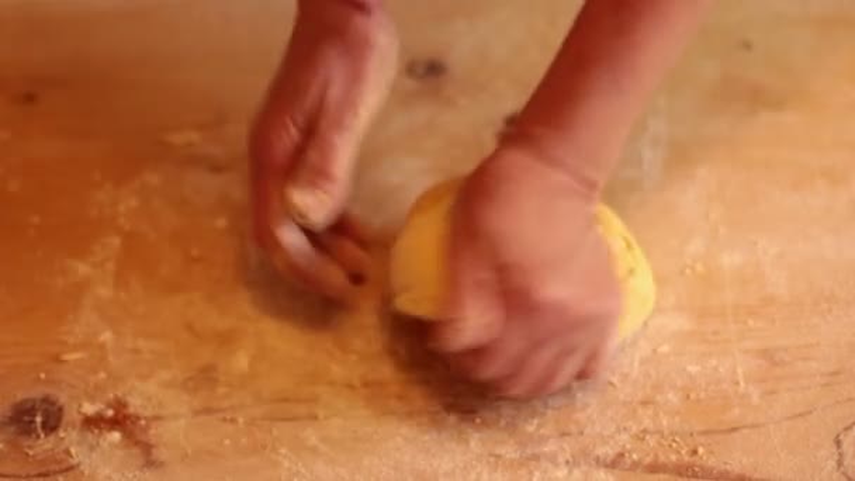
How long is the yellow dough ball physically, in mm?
140mm or so.

